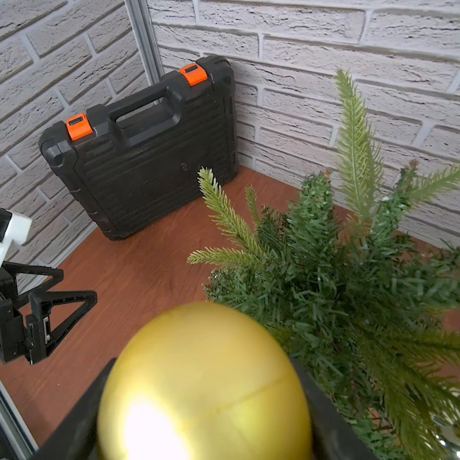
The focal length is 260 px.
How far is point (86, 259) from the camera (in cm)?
62.1
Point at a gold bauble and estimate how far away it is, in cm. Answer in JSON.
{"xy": [204, 395], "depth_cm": 6.5}
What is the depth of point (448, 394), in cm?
15.4
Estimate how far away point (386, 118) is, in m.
0.44
